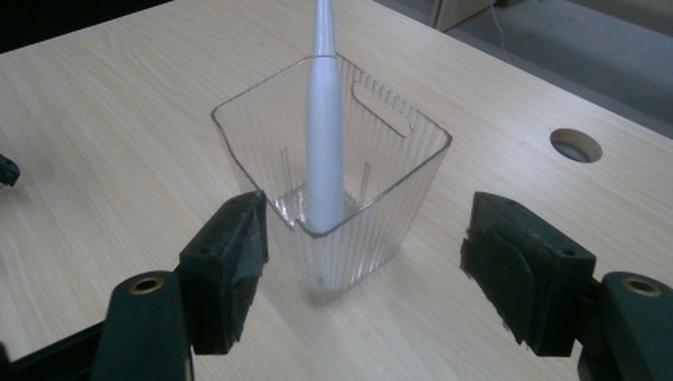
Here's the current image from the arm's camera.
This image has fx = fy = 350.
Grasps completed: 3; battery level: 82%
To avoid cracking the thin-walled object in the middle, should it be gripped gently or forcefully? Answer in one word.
Gently
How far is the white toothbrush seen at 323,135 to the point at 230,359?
15.2 centimetres
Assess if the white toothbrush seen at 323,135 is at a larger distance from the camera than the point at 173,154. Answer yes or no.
No
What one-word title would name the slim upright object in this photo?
Toothbrush
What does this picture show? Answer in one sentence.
A white electric toothbrush stands in a clear plastic bin on a light wooden table, with dark gripper fingers on either side.
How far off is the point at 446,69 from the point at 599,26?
199.0 centimetres
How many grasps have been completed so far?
3 grasps
